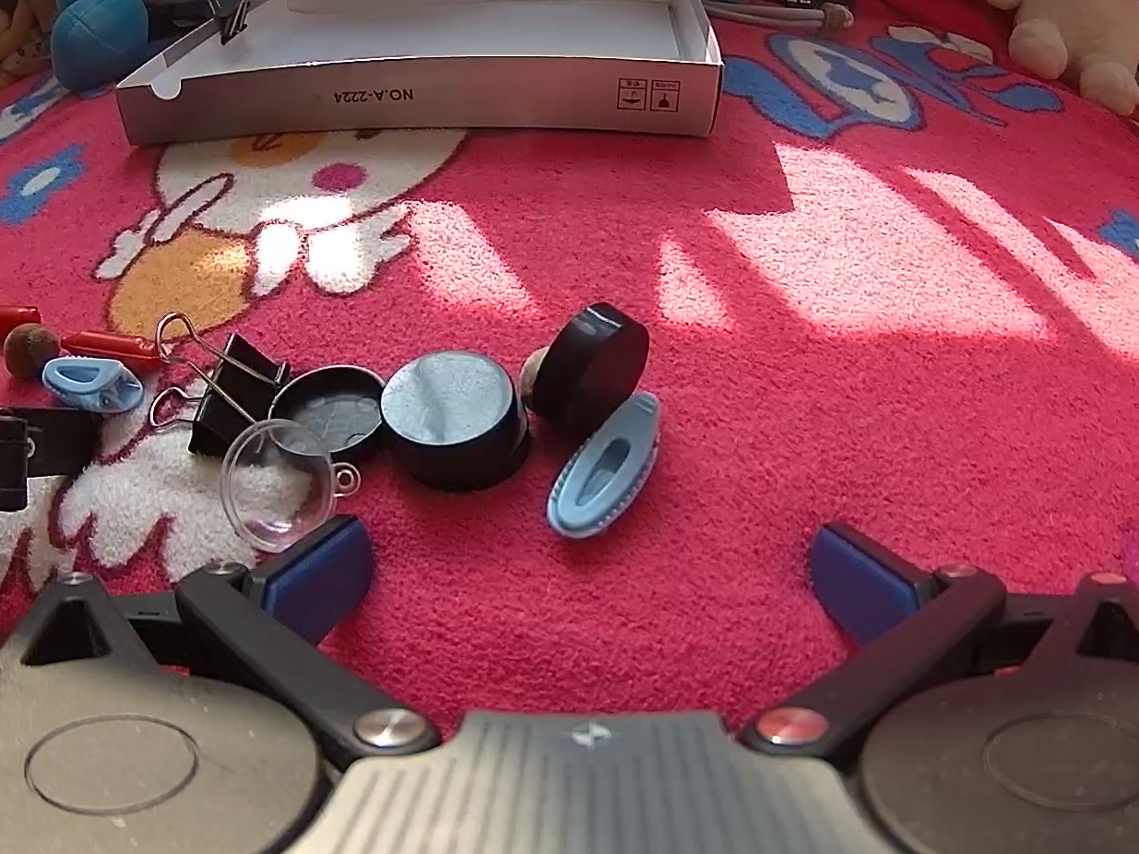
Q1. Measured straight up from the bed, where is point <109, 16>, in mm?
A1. 52

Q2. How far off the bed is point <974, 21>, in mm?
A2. 17

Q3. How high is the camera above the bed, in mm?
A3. 137

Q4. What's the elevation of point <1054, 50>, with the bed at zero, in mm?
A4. 30

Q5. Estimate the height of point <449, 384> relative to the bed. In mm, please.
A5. 15

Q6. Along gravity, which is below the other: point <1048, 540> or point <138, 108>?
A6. point <1048, 540>

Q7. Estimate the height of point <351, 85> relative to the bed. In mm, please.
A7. 25

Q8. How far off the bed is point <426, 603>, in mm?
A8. 0

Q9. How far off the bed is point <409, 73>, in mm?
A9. 29

